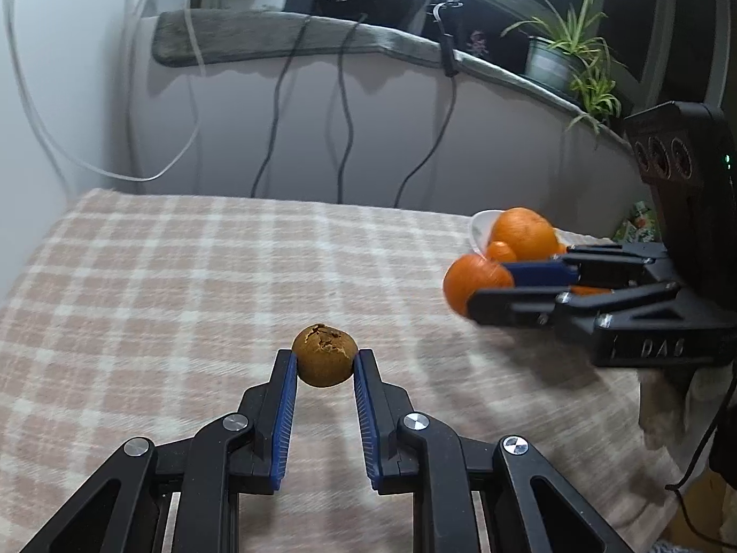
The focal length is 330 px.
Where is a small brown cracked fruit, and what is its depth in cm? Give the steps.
Position in the image: (324, 350)
Edge pixels: (315, 387), (329, 327)
Apparent size = sqrt((329 - 315)^2 + (387 - 327)^2) = 62 px
True size: about 2.4 cm
Distance = focal length * true size / apparent size = 330 * 2.4 / 62 = 12.8 cm
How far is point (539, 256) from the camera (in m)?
0.244
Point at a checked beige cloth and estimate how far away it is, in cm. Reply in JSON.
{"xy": [149, 309], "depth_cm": 19.6}
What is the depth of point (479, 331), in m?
0.232
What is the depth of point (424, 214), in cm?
35.3
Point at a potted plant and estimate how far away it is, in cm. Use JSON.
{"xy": [559, 56], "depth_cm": 41.6}
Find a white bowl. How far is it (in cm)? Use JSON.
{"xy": [481, 222], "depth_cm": 30.0}
